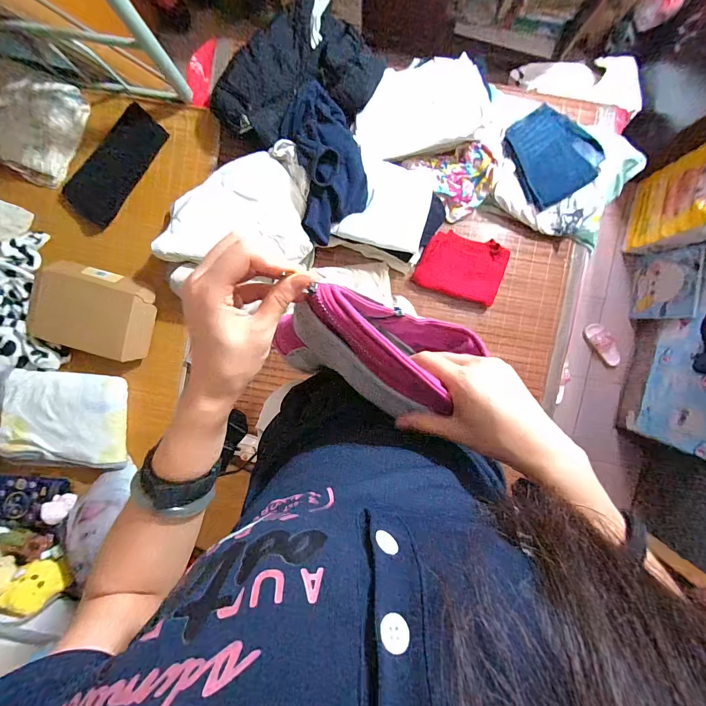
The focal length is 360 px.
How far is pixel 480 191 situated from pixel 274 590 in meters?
1.380

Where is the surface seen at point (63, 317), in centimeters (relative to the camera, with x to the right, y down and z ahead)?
(-106.2, -12.9, 130.4)

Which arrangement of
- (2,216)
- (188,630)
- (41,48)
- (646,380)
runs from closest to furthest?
1. (188,630)
2. (41,48)
3. (2,216)
4. (646,380)

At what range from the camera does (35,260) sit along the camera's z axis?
1.334 m

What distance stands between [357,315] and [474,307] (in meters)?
1.143

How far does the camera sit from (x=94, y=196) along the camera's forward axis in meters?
1.325

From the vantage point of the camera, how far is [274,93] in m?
1.151

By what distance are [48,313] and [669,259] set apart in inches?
98.87

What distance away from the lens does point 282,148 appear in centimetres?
114.9

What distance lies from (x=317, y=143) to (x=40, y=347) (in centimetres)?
124.7

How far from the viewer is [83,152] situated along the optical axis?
126.8 cm

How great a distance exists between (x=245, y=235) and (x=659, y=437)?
189.4 centimetres

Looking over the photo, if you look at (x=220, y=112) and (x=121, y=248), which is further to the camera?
(x=121, y=248)

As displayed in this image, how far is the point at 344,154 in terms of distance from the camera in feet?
3.648

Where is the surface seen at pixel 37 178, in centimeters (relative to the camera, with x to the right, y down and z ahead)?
(-111.9, -61.9, 126.0)

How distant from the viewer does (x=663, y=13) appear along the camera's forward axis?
53.95 inches

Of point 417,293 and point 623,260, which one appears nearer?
point 417,293

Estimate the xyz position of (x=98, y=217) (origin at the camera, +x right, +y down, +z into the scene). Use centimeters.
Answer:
(-96.8, -51.4, 135.0)

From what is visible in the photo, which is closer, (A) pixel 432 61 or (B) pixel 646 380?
(A) pixel 432 61

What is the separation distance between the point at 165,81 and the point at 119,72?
0.495ft

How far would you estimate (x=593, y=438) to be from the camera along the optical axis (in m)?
1.727

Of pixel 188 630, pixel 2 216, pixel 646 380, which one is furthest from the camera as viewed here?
pixel 646 380

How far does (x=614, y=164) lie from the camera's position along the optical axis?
122.7cm
